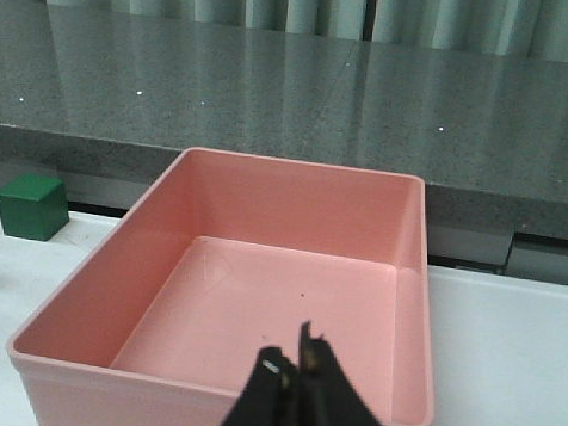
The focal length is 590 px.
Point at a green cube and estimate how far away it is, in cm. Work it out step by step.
Pixel: (32, 207)
Endpoints: (27, 174), (37, 239)
Size in the image = sqrt((37 - 27)**2 + (239 - 174)**2) = 66 px
Physical size ~ 7.1 cm
Distance = focal length * physical size / size in the image = 590 * 7.1 / 66 = 63.5 cm
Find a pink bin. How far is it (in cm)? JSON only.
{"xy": [242, 247], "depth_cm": 61.3}
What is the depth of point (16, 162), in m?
0.654
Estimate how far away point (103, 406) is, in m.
0.332
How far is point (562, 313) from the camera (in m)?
0.558
